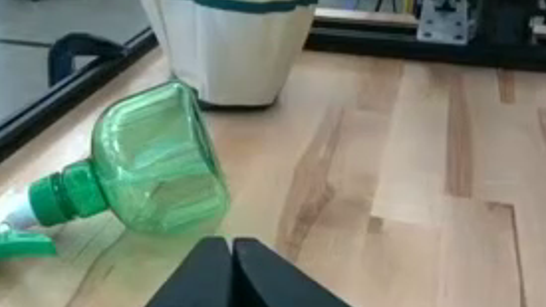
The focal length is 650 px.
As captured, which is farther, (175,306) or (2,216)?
(2,216)

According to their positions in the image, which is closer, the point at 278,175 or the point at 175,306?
the point at 175,306

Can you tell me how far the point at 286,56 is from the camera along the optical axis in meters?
0.561

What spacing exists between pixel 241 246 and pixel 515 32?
0.647m

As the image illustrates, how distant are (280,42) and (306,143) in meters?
0.091

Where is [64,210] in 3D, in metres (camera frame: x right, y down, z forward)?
(-0.125, 0.035, 0.372)

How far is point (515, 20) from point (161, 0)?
361mm

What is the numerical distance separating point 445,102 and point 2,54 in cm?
306.7

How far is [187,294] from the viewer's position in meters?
0.081

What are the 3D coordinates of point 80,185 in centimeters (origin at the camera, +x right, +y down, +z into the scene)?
(-11.5, 1.9, 37.2)

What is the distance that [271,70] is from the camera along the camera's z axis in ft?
1.818

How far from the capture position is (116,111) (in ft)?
1.204

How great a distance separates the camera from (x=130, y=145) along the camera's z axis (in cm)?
36.3

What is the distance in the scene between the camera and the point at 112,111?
369 mm

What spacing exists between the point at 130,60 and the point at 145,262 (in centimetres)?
33.1

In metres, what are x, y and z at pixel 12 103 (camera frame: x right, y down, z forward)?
(-1.126, -0.215, 2.647)

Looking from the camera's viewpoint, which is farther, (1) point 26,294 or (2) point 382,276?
(2) point 382,276

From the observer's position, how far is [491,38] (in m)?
0.694

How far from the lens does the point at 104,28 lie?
11.719ft

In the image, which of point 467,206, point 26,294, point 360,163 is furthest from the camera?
point 360,163

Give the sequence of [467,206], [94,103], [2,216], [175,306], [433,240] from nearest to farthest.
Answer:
[175,306], [2,216], [433,240], [467,206], [94,103]

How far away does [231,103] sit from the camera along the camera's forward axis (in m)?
0.563

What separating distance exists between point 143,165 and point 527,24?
47.6cm
